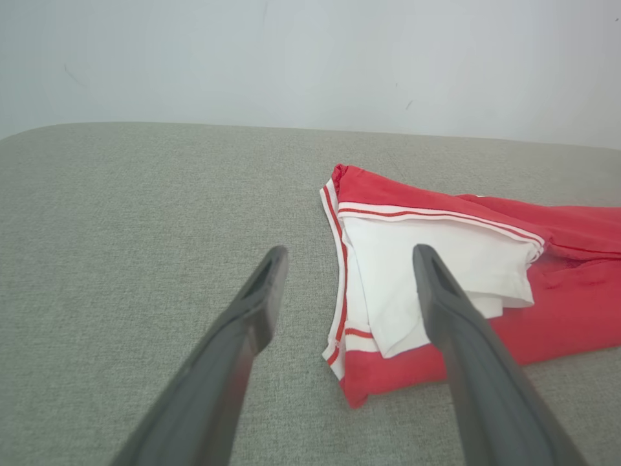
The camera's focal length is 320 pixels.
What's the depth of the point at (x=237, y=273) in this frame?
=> 0.232 m
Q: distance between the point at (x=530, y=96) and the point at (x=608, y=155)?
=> 0.195 m
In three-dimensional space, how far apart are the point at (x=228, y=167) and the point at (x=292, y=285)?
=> 0.170 m
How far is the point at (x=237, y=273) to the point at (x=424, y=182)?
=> 0.217 m
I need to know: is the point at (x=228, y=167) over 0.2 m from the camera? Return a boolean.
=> True
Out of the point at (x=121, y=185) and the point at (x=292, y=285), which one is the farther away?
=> The point at (x=121, y=185)
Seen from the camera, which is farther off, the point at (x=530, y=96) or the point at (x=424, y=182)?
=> The point at (x=530, y=96)
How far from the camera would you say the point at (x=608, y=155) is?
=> 0.470 m
